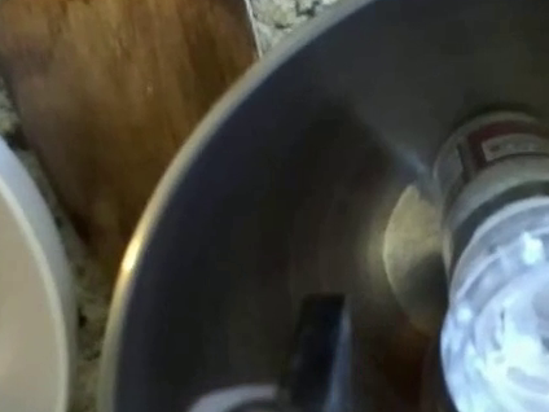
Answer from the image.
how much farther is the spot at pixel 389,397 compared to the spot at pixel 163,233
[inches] About 4.7in
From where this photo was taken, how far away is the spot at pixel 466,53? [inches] About 10.0in
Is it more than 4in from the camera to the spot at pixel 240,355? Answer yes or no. Yes
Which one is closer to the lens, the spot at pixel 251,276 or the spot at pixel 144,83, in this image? The spot at pixel 251,276
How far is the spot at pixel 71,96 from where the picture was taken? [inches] About 11.3in
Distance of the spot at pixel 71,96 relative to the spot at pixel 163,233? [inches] About 4.8in
